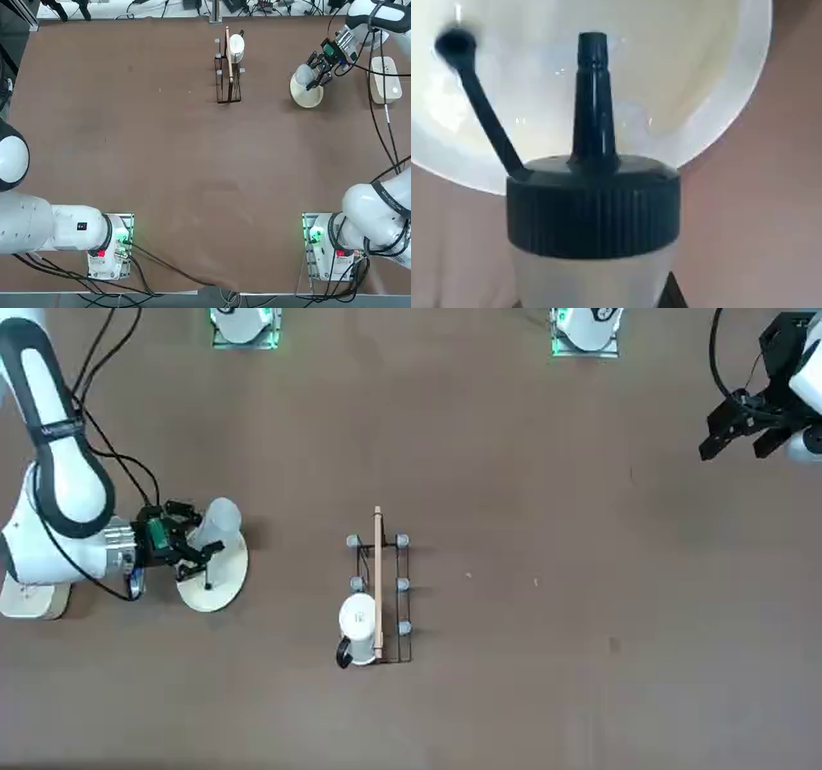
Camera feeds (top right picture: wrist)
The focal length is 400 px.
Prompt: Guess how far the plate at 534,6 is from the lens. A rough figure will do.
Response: 17 cm.

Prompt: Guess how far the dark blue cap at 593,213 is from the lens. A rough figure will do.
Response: 9 cm.

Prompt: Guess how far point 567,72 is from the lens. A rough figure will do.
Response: 19 cm.

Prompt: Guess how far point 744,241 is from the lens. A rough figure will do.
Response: 35 cm.

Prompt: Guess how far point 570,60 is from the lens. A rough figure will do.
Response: 19 cm.

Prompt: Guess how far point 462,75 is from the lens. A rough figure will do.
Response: 18 cm.

